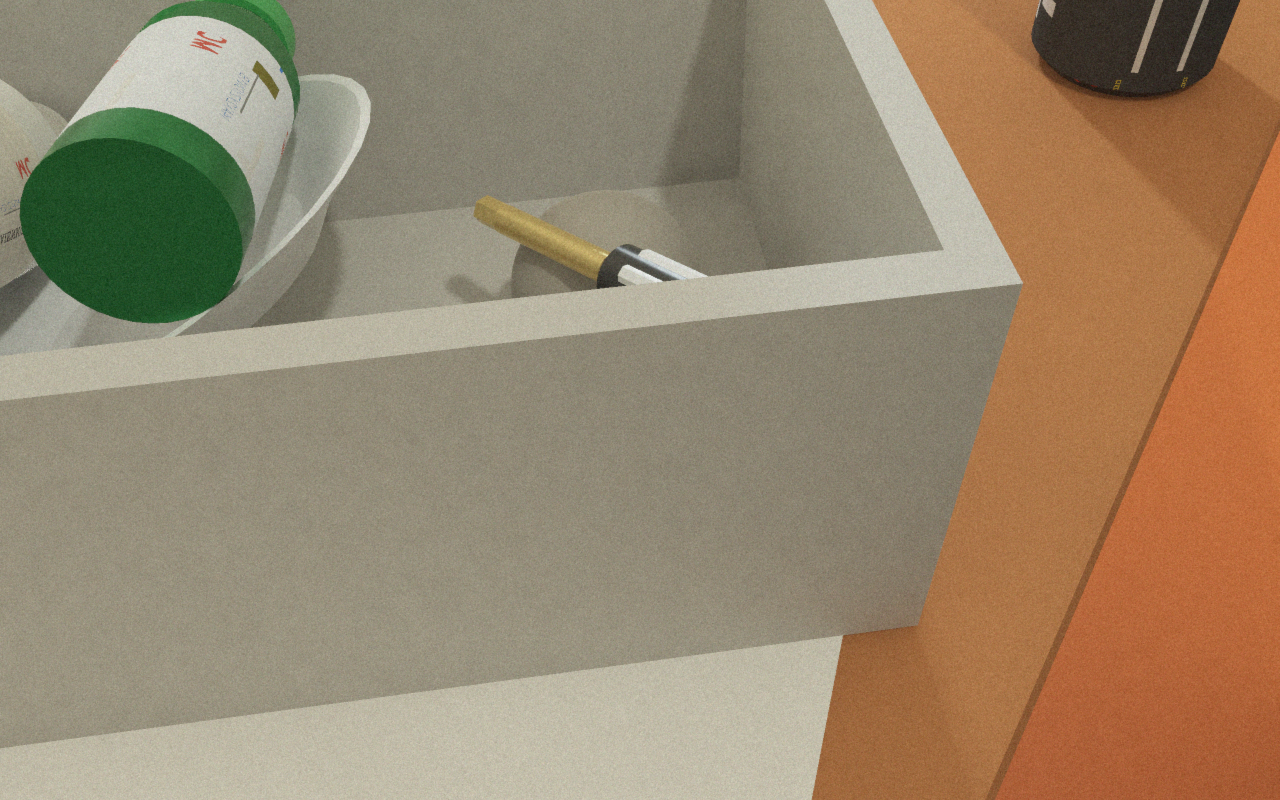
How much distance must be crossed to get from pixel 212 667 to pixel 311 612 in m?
0.033

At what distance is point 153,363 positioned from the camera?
191mm

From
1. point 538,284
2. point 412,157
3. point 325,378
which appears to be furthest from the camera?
point 412,157

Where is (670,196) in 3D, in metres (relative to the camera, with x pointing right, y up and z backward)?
(0.011, 0.074, -0.404)

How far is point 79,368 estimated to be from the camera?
0.627 ft

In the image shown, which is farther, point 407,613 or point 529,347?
point 407,613

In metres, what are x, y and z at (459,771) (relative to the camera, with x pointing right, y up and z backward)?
(-0.043, -0.089, -0.266)

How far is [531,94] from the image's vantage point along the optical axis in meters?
0.372

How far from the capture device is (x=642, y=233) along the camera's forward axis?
30.9cm

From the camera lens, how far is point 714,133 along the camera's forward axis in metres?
0.393

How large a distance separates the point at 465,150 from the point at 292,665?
195mm

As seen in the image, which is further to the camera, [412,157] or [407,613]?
[412,157]

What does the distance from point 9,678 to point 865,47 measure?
241 mm

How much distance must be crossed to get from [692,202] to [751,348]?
0.686 feet

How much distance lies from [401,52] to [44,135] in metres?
0.108

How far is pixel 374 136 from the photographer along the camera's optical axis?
0.376m

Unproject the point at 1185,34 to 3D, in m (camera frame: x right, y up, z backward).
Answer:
(0.205, 0.138, -0.417)

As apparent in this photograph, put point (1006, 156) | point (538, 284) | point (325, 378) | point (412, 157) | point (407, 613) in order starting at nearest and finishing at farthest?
point (325, 378) → point (407, 613) → point (538, 284) → point (412, 157) → point (1006, 156)

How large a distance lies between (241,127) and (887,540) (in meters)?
0.172

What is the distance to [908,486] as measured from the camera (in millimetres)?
240

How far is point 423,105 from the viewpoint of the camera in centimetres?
37.0

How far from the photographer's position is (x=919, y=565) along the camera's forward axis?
0.266m
